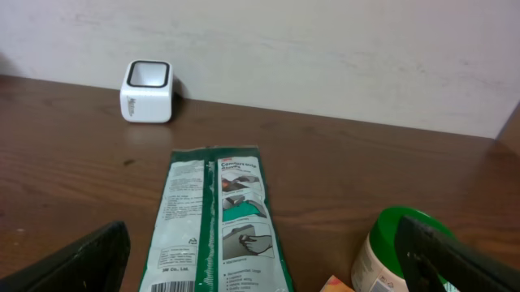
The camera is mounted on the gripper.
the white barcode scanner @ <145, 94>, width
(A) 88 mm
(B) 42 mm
A
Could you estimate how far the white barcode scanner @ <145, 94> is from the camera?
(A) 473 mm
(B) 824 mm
A
